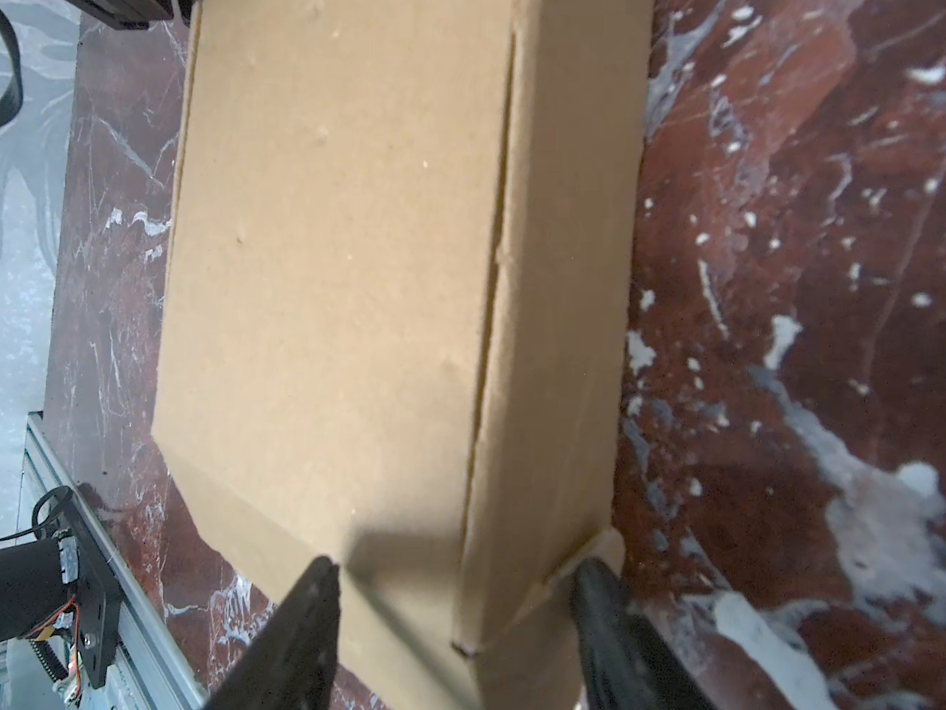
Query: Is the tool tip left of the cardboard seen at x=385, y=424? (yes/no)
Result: No.
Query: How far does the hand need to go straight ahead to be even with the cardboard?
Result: 15 millimetres.
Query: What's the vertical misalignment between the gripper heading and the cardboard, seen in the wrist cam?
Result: 24 millimetres up.
